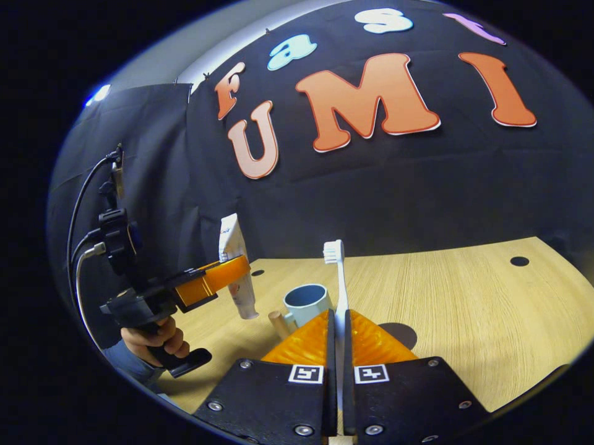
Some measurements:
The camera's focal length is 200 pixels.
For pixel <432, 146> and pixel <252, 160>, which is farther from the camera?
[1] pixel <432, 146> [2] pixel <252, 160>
2
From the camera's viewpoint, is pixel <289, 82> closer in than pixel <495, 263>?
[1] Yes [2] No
2
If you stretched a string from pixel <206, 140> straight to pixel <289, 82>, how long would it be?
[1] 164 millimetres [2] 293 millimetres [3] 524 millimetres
3
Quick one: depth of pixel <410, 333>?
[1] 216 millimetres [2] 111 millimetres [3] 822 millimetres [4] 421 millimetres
1
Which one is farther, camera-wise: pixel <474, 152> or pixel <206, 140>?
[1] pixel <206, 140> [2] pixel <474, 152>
1
